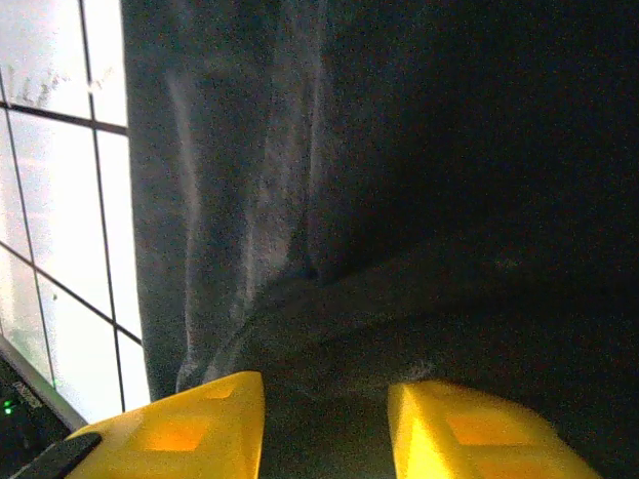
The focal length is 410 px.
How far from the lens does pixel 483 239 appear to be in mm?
76

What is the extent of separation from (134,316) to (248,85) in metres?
0.132

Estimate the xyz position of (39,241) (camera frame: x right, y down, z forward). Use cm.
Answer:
(-17.2, 0.1, 24.6)

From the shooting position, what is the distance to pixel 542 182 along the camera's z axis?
7.5cm

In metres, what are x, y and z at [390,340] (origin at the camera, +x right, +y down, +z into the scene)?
(0.014, 0.020, 0.082)

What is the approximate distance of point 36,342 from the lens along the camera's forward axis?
29.6cm

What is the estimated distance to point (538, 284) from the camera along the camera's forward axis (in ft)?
0.235

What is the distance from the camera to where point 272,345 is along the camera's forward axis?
95 millimetres

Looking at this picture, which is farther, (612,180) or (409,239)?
(409,239)

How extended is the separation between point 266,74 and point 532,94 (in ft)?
0.217

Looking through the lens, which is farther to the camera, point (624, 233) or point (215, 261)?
point (215, 261)

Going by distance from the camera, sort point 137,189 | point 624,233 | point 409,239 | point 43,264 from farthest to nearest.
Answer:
point 43,264 → point 137,189 → point 409,239 → point 624,233

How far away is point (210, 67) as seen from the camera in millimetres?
118

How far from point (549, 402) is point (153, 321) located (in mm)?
142

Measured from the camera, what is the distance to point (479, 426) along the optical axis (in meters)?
0.070

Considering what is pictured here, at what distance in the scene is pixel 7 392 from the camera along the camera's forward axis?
0.335 meters

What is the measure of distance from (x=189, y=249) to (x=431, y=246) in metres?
0.090

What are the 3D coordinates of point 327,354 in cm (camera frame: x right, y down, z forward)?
(0.2, 2.5, 8.9)

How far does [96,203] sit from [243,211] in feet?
0.344

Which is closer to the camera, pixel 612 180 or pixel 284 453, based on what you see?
pixel 612 180

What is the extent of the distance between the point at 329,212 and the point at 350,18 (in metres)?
0.041

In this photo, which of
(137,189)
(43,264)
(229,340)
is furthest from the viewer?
(43,264)

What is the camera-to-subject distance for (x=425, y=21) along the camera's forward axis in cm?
7.6
